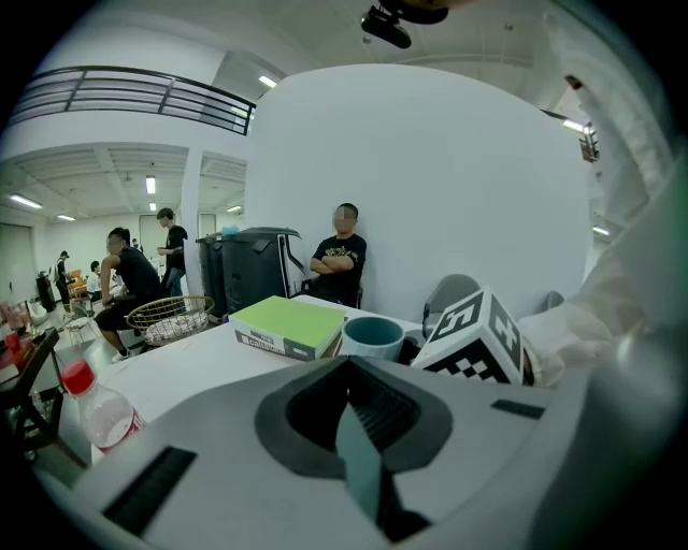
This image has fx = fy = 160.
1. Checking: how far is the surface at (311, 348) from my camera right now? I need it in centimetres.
approx. 25.5 centimetres
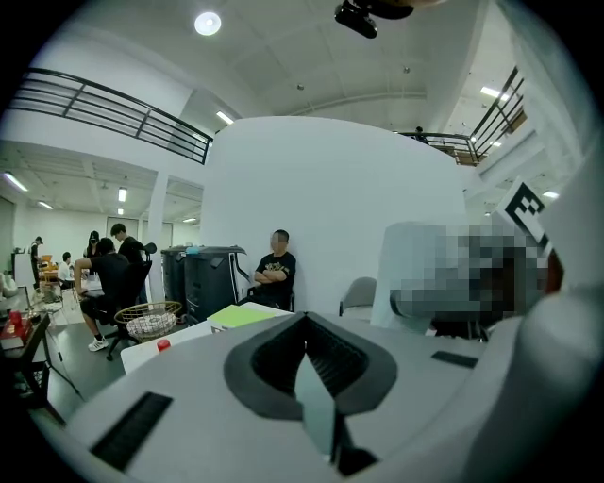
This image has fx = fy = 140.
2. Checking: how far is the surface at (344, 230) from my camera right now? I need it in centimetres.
approx. 139.8 centimetres
